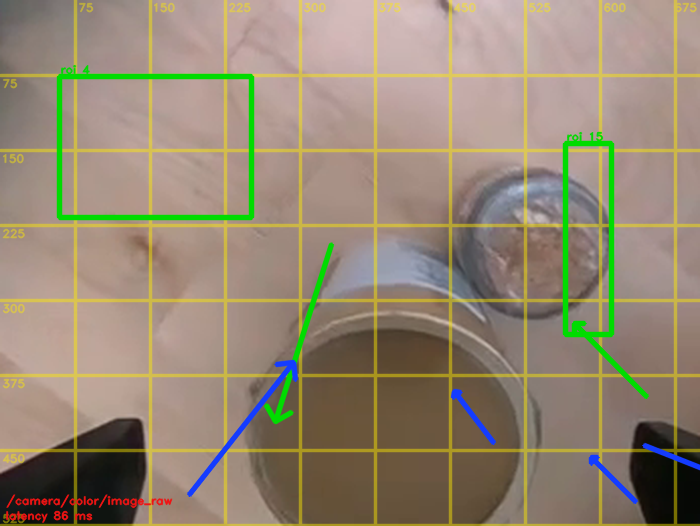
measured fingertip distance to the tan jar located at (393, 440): 3 cm
